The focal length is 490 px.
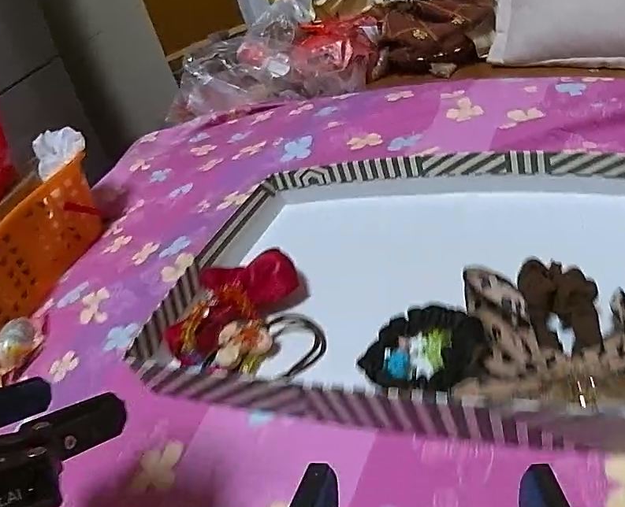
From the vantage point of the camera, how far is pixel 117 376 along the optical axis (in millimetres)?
364

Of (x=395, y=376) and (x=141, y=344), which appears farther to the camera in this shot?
(x=141, y=344)

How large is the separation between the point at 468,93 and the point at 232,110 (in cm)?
45.0

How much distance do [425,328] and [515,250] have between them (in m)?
0.101

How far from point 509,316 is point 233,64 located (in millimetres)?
933

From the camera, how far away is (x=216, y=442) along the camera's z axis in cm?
26.8

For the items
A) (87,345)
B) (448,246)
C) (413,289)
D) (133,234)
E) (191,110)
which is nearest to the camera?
(413,289)

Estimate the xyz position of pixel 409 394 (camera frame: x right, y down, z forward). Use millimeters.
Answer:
(41, 60, 198)

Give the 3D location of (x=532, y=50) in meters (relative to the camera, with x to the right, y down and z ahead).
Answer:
(0.356, -0.375, 0.741)

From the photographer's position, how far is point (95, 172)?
1428 mm

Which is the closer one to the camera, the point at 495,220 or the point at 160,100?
the point at 495,220

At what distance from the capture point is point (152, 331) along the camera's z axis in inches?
13.04

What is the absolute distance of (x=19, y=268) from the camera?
545 millimetres

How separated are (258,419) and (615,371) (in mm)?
195

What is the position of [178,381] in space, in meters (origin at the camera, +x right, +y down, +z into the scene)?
(-0.086, 0.076, 0.290)

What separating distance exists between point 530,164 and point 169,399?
31.1 cm

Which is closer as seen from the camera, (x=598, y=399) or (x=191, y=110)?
(x=598, y=399)

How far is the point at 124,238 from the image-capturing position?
1.977 ft

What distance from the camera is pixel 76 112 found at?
4.429ft

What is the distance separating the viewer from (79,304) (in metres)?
0.481

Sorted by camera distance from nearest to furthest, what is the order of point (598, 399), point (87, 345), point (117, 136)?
point (598, 399) < point (87, 345) < point (117, 136)

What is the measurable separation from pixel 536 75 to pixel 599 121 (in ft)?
1.222

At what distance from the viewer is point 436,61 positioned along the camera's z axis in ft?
2.748
